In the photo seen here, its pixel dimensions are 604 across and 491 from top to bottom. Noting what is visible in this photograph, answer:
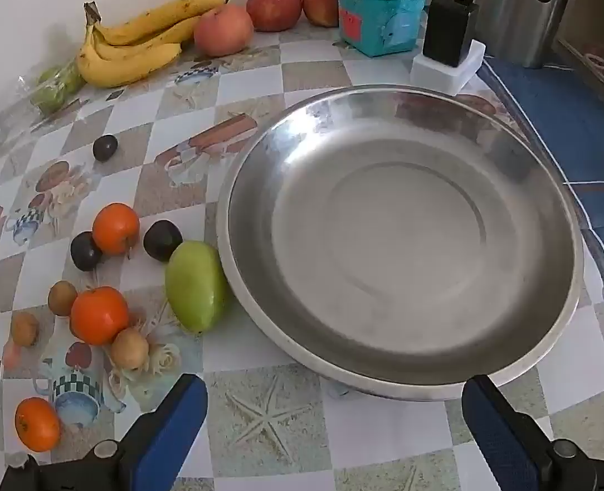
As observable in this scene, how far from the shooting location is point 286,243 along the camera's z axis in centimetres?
21.9

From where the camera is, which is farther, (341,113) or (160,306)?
(341,113)

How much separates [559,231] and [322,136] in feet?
0.609

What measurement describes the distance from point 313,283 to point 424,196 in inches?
4.06

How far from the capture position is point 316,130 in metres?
0.253

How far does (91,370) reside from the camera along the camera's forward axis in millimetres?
188

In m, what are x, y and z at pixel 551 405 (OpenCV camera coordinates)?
(0.148, 0.092, 0.146)

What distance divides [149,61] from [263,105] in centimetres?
18.9

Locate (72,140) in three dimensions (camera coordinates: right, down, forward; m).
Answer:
(-0.271, -0.130, 0.323)

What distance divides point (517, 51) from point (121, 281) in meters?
0.501

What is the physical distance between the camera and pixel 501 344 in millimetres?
162

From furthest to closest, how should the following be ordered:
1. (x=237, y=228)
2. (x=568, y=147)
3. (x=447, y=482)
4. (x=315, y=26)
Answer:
1. (x=315, y=26)
2. (x=568, y=147)
3. (x=237, y=228)
4. (x=447, y=482)

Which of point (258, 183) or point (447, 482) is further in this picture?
point (258, 183)

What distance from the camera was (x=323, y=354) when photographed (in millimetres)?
157

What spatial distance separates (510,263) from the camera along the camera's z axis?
0.196 meters

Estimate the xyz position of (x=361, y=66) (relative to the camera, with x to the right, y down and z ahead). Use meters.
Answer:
(0.059, -0.194, 0.327)

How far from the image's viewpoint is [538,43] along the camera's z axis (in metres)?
0.311

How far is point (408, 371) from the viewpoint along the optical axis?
15.9 cm

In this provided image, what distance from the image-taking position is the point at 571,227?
6.73 inches

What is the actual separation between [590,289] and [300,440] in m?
0.223

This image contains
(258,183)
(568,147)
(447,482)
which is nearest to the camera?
(447,482)

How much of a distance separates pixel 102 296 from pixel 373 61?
33.9cm
